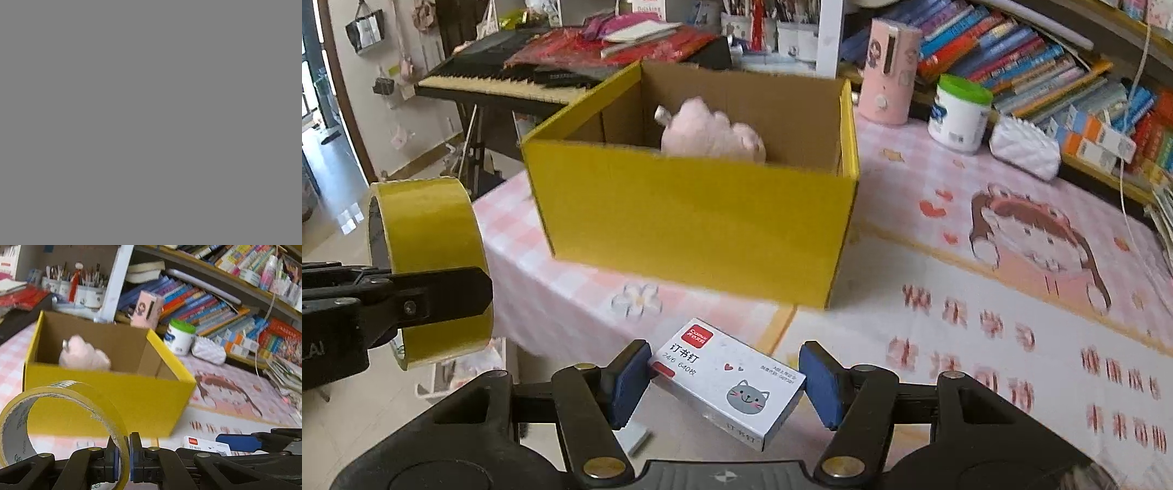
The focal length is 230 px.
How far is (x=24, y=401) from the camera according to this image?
0.11 metres

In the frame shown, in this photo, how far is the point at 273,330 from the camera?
92.7 cm

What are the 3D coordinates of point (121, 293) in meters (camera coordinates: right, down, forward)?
(-0.105, -0.278, 0.827)

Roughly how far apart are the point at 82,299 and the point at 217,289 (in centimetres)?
53.6

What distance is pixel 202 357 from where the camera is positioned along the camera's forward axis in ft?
2.58

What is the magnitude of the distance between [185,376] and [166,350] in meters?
0.08

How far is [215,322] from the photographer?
2.913ft

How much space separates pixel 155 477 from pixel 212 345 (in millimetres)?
746

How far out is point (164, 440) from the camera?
0.37 meters

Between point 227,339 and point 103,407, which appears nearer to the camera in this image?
point 103,407

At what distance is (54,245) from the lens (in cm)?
89.0

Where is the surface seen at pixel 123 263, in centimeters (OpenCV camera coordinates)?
(-8.2, -34.1, 69.3)

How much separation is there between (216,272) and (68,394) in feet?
2.70

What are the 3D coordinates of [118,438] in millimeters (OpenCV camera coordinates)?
(-16, 35, 110)

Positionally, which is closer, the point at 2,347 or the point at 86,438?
the point at 86,438

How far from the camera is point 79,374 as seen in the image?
0.26 metres

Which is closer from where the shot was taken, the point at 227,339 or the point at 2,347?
the point at 2,347

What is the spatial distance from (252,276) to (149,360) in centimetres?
55.3

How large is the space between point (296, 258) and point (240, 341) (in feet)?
1.66

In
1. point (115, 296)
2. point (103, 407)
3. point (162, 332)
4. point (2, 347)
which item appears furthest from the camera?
point (162, 332)

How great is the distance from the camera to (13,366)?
1.319 ft

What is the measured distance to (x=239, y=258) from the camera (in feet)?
2.54

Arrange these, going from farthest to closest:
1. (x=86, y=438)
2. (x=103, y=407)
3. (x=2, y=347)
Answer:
(x=2, y=347)
(x=86, y=438)
(x=103, y=407)
